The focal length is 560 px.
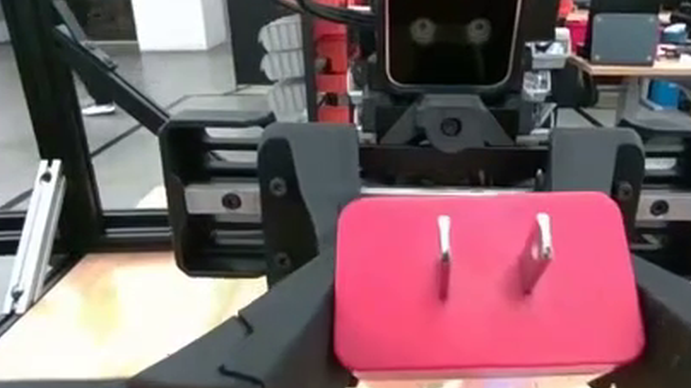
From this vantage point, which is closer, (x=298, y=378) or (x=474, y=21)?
(x=298, y=378)

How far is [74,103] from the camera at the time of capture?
0.568 m

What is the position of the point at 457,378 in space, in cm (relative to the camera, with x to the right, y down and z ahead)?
(1.6, 2.6, 7.7)

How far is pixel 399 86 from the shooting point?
186 mm

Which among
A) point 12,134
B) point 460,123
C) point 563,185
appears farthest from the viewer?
point 12,134

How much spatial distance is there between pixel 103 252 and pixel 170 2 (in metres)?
4.427

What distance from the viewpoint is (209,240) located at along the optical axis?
19.4cm

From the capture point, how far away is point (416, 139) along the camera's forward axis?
0.181m

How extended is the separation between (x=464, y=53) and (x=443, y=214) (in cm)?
11.6

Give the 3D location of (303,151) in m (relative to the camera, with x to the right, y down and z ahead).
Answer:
(-0.011, -0.012, 0.159)

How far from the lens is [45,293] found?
1.812 ft

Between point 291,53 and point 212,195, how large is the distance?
2.585m

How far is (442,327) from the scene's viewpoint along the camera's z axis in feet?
0.243

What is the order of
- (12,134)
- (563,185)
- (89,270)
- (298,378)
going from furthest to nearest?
(12,134)
(89,270)
(563,185)
(298,378)

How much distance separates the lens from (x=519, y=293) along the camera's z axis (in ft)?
0.243

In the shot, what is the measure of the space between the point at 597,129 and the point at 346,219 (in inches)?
4.20

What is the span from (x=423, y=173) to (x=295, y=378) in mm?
118

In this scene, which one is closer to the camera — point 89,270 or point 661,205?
point 661,205

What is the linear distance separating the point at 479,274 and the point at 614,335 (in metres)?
0.020

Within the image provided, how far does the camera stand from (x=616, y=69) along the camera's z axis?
5.975 ft

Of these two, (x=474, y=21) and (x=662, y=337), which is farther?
(x=474, y=21)

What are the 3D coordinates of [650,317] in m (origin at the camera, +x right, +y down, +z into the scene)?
(0.044, 0.018, 0.076)

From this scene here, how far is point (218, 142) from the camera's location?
18.7 centimetres
